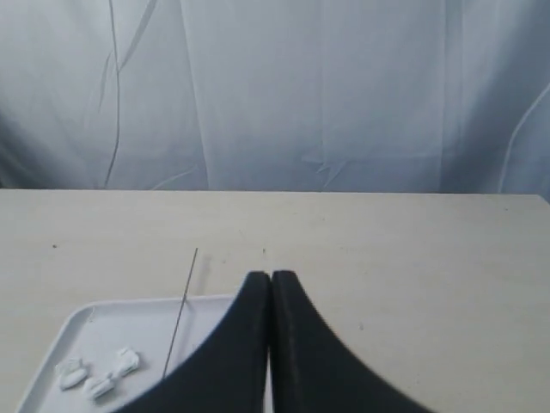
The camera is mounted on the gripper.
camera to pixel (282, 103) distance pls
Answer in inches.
Pixel (282, 103) sits about 30.3 in away.

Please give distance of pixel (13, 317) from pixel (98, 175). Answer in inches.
Roughly 18.2 in in a straight line.

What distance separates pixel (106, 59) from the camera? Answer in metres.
Around 0.778 m.

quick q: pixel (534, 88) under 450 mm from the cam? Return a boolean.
False

